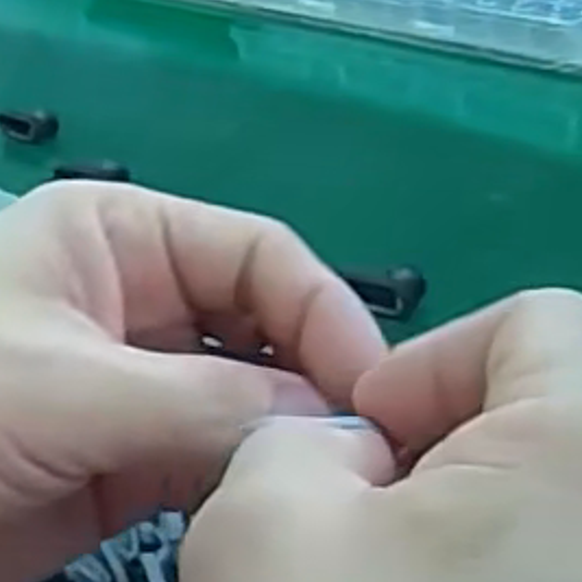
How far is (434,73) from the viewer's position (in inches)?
29.41

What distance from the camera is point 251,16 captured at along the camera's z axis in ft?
2.807

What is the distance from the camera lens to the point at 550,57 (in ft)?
2.276

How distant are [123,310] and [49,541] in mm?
52

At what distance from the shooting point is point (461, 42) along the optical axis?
28.66 inches

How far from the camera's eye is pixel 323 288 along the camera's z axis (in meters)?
0.259

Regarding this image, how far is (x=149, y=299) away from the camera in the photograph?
26.7 centimetres

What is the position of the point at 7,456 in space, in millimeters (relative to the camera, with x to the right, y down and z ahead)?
(-53, 31, 229)

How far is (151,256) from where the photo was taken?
26.2 centimetres

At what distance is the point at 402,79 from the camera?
30.10 inches

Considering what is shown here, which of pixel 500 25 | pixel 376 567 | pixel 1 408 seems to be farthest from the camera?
pixel 500 25

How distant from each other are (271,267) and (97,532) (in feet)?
0.239

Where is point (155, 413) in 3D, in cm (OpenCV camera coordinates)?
(-2.6, 2.3, 23.8)

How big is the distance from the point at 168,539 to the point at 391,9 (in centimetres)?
48.5

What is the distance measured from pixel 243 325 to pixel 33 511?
62 mm

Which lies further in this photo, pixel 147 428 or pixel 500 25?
pixel 500 25

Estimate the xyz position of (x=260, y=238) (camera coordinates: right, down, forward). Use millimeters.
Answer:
(-7, -11, 265)

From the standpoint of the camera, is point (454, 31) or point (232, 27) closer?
point (454, 31)

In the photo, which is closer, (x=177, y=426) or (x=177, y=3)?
(x=177, y=426)

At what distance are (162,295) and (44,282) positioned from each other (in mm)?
29

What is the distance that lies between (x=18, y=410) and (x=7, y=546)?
3.9 centimetres

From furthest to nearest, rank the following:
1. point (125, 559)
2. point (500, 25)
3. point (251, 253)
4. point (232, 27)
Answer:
point (232, 27), point (500, 25), point (125, 559), point (251, 253)

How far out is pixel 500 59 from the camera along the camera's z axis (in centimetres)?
71.2
